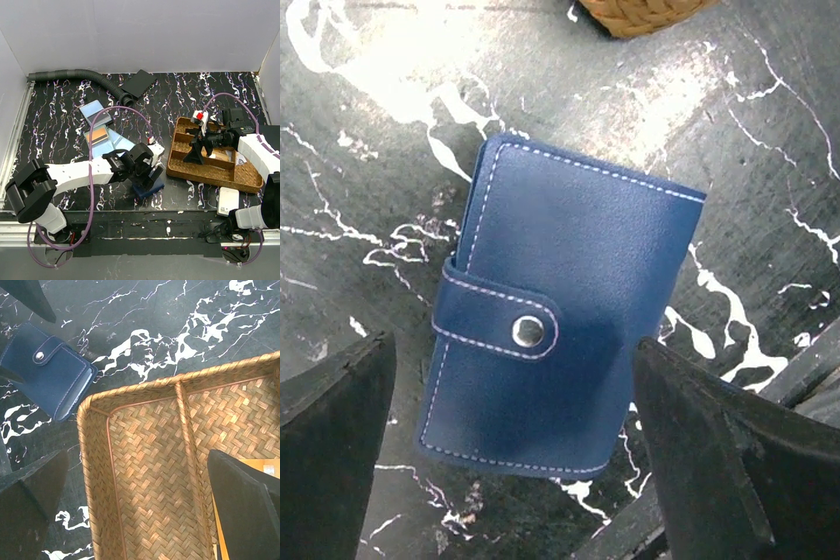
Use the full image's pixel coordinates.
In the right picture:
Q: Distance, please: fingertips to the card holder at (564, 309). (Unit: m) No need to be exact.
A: Looks like 0.02 meters.
